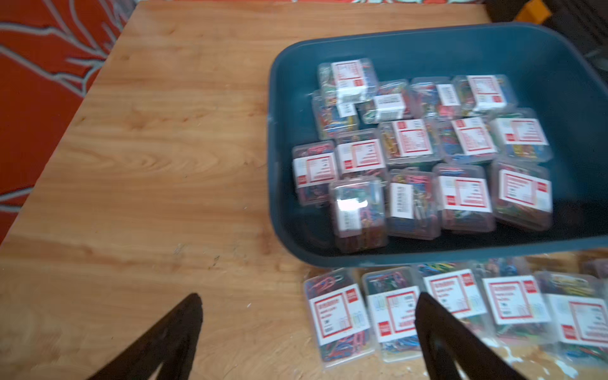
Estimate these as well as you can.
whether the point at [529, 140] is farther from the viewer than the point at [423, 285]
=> Yes.
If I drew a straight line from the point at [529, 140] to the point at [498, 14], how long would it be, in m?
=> 0.248m.
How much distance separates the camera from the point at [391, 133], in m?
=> 0.259m.
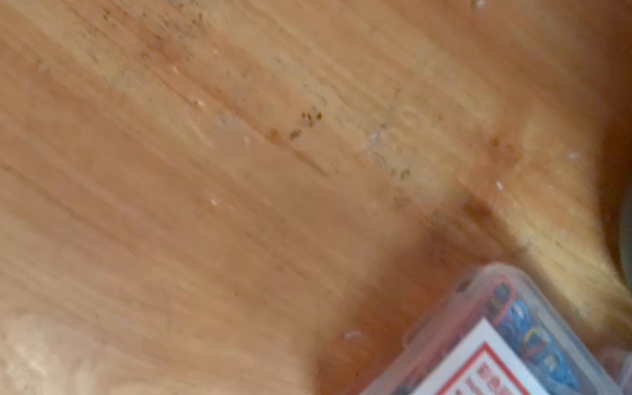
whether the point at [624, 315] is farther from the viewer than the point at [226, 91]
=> Yes.
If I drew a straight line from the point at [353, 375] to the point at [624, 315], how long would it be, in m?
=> 0.089m.
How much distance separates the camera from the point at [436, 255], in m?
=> 0.159m.
